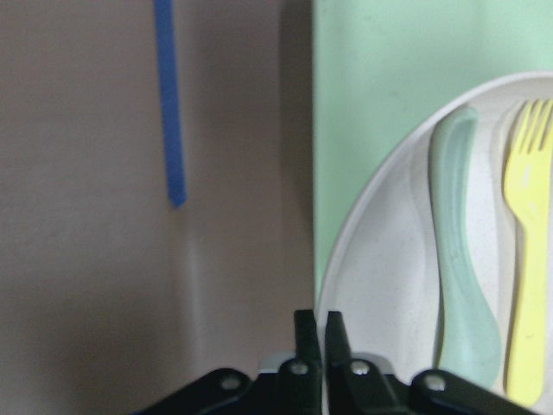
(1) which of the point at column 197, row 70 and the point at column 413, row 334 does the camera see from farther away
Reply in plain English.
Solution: That's the point at column 197, row 70.
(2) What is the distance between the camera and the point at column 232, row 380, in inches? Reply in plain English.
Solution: It's roughly 3.9 inches from the lens.
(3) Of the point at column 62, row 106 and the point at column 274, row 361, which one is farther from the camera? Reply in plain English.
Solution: The point at column 62, row 106 is the more distant one.
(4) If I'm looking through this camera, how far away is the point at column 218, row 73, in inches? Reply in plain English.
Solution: Close to 9.3 inches.
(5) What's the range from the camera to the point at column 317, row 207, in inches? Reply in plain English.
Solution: Approximately 10.1 inches.
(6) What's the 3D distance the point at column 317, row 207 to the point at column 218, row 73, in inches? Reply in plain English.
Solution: My estimate is 4.0 inches.
